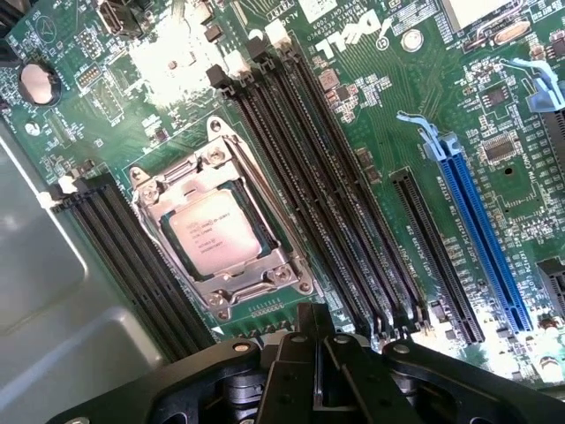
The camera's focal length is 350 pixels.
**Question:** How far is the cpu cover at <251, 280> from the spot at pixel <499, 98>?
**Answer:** Around 13.9 cm, point to point.

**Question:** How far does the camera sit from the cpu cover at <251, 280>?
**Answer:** It's 18.6 cm away.

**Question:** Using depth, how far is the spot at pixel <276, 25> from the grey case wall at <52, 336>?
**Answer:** About 18.8 cm.

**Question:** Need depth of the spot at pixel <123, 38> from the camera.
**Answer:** About 16.6 cm.

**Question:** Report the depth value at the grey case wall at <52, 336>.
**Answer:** Estimated at 18.2 cm.

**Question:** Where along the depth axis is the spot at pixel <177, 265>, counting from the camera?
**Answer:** It's 20.0 cm away.

